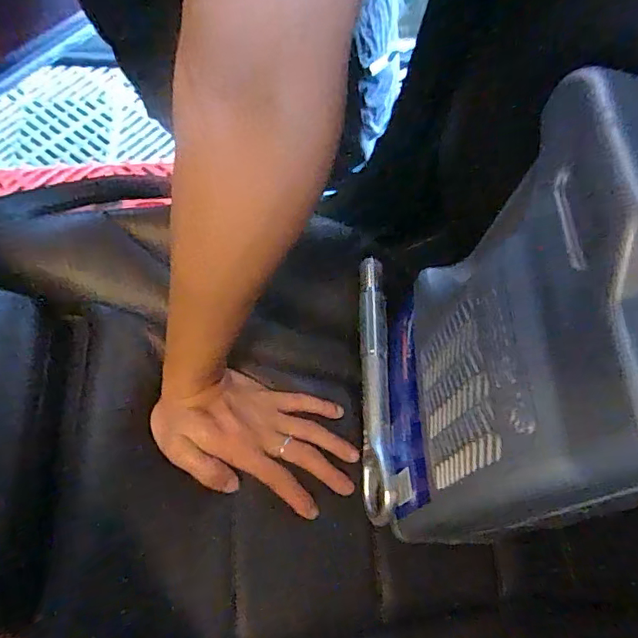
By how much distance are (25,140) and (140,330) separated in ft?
4.11

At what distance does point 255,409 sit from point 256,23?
27.3 centimetres

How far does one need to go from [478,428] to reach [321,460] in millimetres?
164

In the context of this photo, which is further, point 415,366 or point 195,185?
point 415,366

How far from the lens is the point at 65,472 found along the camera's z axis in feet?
1.23

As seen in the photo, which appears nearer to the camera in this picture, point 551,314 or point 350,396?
point 551,314

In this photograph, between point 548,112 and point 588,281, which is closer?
point 588,281

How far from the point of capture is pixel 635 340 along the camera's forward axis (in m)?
0.18

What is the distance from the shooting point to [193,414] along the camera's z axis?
0.37 meters

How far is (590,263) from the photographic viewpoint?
0.21 m

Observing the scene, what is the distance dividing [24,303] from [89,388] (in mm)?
94

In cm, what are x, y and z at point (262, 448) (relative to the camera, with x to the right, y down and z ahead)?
(-4.3, 10.2, 37.7)

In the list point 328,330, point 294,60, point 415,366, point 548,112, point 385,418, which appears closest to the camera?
point 294,60

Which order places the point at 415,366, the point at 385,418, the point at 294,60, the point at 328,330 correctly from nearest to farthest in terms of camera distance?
the point at 294,60, the point at 415,366, the point at 385,418, the point at 328,330

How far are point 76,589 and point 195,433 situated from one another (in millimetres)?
130

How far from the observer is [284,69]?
0.671 ft

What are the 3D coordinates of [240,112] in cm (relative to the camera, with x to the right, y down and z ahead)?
(-3.1, -8.4, 22.2)

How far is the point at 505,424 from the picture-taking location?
0.763 feet

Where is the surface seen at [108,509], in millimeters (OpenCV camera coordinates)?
(-158, 146, 369)

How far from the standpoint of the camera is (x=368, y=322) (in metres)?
0.43

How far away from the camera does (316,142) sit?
23.2 cm

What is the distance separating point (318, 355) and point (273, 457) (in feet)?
0.36

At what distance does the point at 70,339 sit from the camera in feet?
1.38
